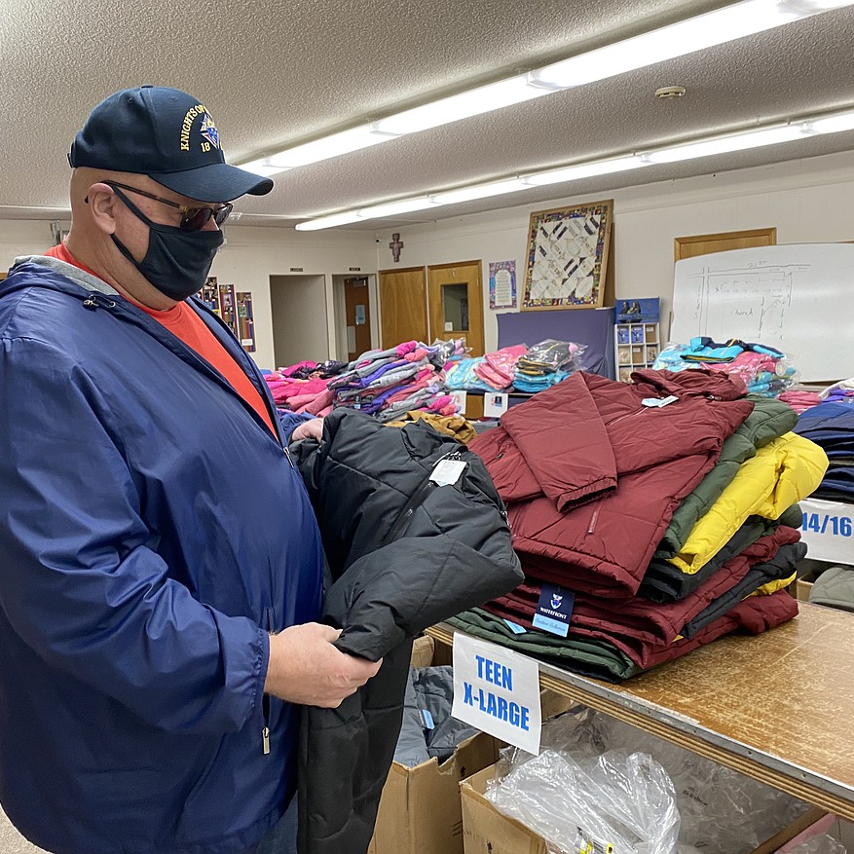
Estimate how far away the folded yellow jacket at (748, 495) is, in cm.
159.6
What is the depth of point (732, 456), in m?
1.588
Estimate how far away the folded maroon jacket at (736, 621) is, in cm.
163.0
